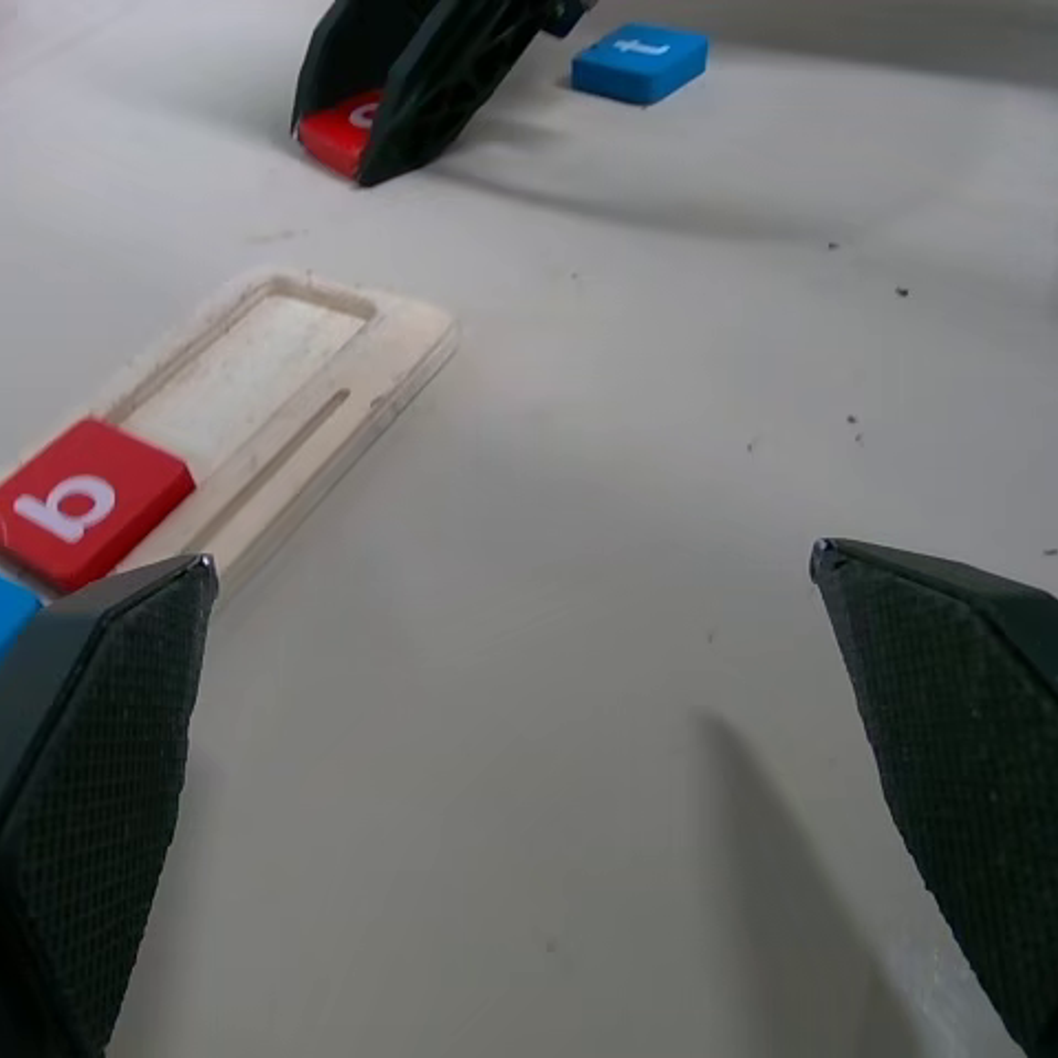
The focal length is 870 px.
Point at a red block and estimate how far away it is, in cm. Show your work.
Location: (80, 505)
Opposite edges: (18, 561), (141, 441)
Size in pixels = sqrt((141 - 18)**2 + (561 - 441)**2) = 172 px
Physical size ~ 3.1 cm
Depth = focal length * physical size / size in pixels = 870 * 3.1 / 172 = 15.7 cm
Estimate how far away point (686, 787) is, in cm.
11.8
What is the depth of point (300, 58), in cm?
30.8
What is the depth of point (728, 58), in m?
0.27
